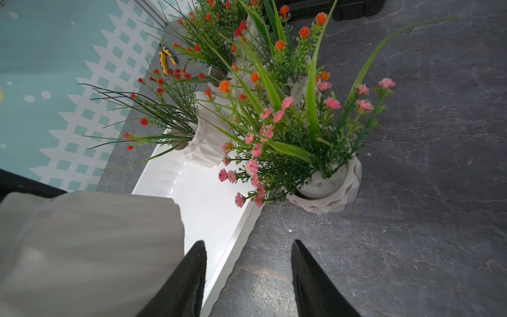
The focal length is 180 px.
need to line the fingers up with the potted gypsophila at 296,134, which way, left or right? Right.
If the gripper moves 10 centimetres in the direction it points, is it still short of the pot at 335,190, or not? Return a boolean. False
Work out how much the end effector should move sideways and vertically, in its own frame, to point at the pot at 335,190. 8.4 centimetres right, 2.1 centimetres down.
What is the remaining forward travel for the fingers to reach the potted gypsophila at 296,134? 6.9 centimetres.
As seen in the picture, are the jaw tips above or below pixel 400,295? Above.
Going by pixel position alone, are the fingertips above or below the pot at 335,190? Below.
